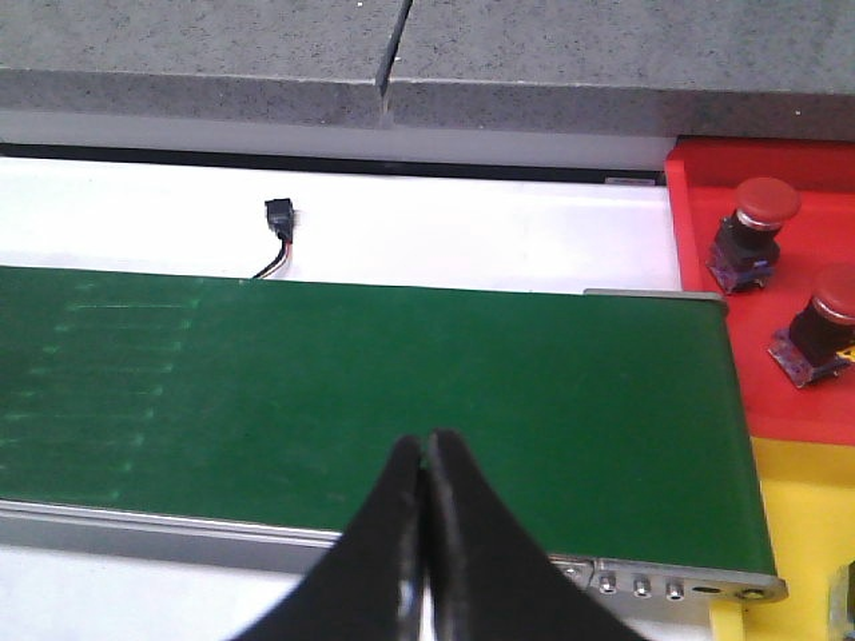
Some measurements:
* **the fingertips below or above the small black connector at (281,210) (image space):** below
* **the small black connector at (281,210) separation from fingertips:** 43.2 centimetres
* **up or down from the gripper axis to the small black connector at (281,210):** down
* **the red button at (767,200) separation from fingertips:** 36.2 centimetres
